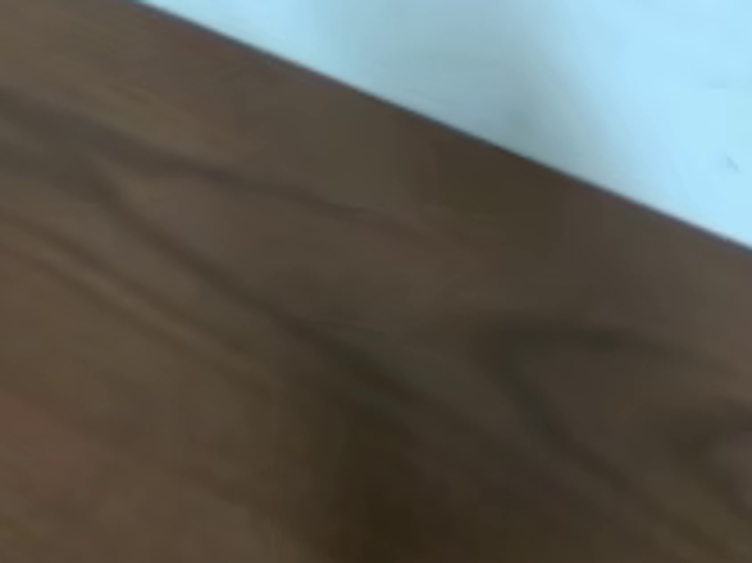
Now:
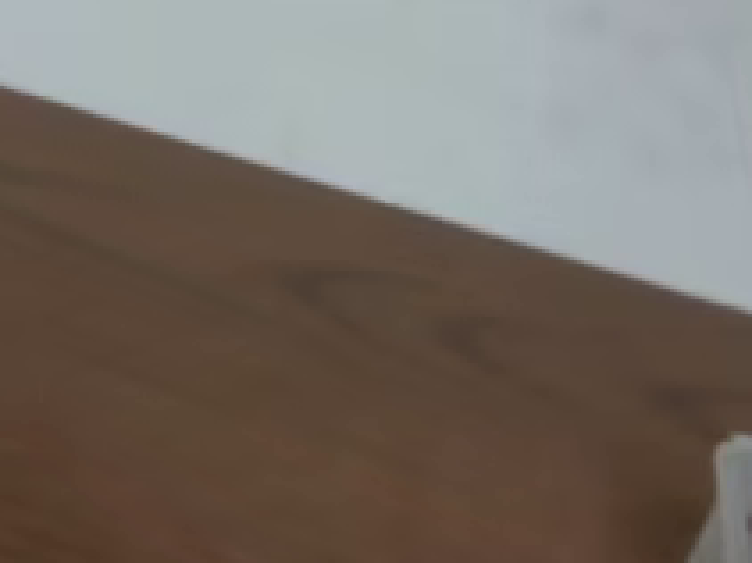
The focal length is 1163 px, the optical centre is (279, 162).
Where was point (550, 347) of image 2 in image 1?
out of view
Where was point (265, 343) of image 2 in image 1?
[436, 456]
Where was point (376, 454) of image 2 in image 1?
out of view
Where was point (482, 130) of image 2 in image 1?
out of view
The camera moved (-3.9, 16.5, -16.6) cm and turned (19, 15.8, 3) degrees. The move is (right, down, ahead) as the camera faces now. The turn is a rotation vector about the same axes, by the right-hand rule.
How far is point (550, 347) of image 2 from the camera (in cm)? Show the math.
Same point in image 1: out of view, so can't triangulate
Depth by eye ≈ 59.9 cm
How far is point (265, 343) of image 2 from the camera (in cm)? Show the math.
Same point in image 1: (436, 456)
Lens distortion: small
Without the rotation = (436, 456) rotated by (-19, -15.8, -3) degrees = (138, 922)
Parallax in y = 922 - 343 = 579 px
Pixels from centre = 922 - 162 = 760 px
Depth = (focal length × move down - pixels from centre × move ahead) / parallax = (1163 × 16.5 - 760 × (-16.6)) / 579 = (19189.5 - (-12616)) / 579 = 31805.5 / 579 = 54.9 cm
